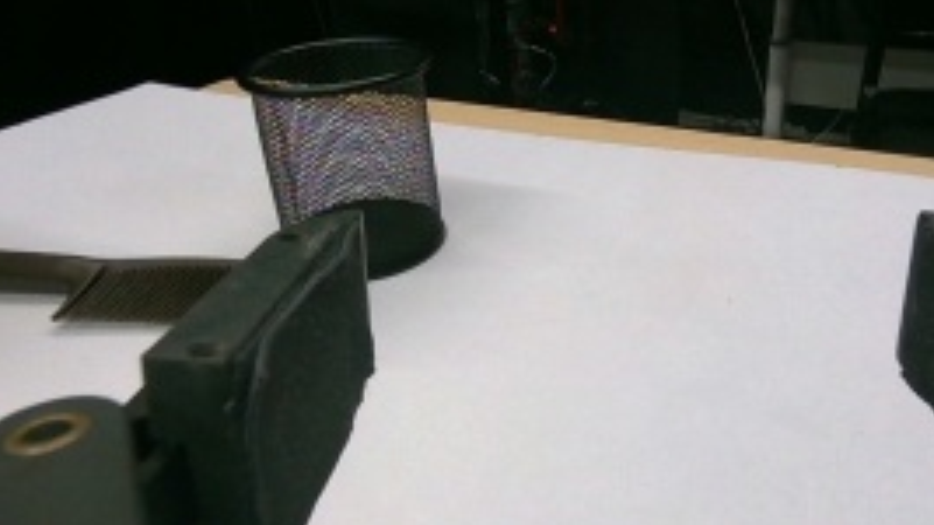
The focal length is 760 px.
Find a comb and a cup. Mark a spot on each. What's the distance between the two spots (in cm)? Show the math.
Comb: pixel (145, 288), depth ≈ 35.1 cm
Cup: pixel (337, 89), depth ≈ 32.1 cm
Difference across the image ≈ 13.2 cm
Depth difference = 35.1 - 32.1 = 3.0 cm
Total distance = √(difference across the image² + depth difference²) = √(13.2² + 3.0²) = 13.5 cm
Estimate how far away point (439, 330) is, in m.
0.328
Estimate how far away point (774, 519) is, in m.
0.231
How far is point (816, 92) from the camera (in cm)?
175.2
